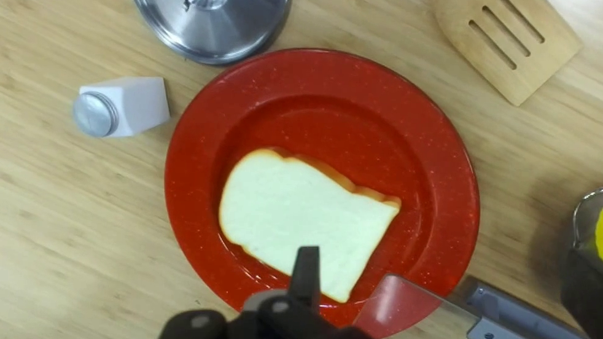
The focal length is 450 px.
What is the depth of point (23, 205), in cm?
44.1
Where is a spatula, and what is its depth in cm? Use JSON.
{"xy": [505, 27], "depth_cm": 30.9}
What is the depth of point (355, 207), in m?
0.356
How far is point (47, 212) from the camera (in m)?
0.440
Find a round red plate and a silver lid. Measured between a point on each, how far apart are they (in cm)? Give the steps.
Round red plate: at (314, 102), depth ≈ 34.8 cm
Silver lid: at (215, 21), depth ≈ 33.5 cm
Gap across the image ≈ 9.2 cm
Depth gap = 34.8 - 33.5 = 1.3 cm
Straight-line distance = √(gap across the image² + depth gap²) = √(9.2² + 1.3²) = 9.3 cm
